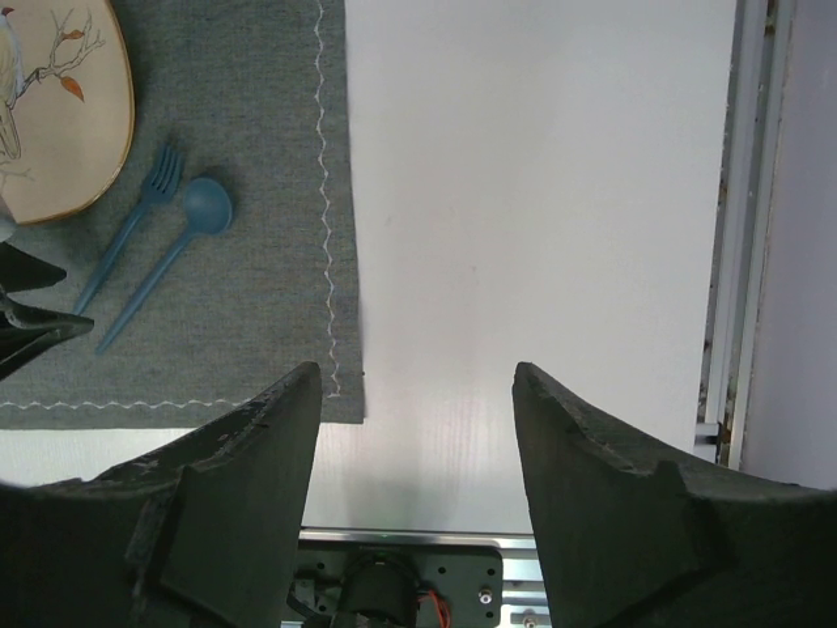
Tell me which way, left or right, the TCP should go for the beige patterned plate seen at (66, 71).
Left.
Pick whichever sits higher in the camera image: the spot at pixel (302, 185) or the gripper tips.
The spot at pixel (302, 185).
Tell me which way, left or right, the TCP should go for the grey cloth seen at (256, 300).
Left.
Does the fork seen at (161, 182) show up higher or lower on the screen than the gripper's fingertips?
Higher.
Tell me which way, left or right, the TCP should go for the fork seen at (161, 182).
Left.
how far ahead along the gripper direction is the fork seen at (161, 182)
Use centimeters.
24cm.
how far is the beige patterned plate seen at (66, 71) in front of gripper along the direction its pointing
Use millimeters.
286mm.
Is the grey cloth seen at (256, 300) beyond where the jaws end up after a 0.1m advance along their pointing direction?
Yes.
